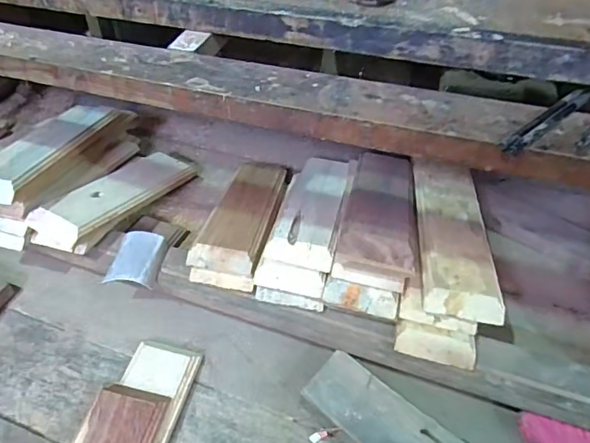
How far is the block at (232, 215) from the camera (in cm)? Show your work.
Opposite edges: (262, 163), (216, 271)
True size ≈ 22.3 cm
Apparent size = √((262 − 216)² + (271 − 163)²) = 117 px
Focal length ≈ 470 px
Depth = focal length × true size ÷ apparent size = 470 × 22.3 ÷ 117 = 89.6 cm
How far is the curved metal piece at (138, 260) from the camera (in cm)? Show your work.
Opposite edges: (102, 282), (164, 237)
True size ≈ 13.0 cm
Apparent size = √((164 − 102)² + (282 − 237)²) = 77 px
Depth = focal length × true size ÷ apparent size = 470 × 13.0 ÷ 77 = 79.4 cm
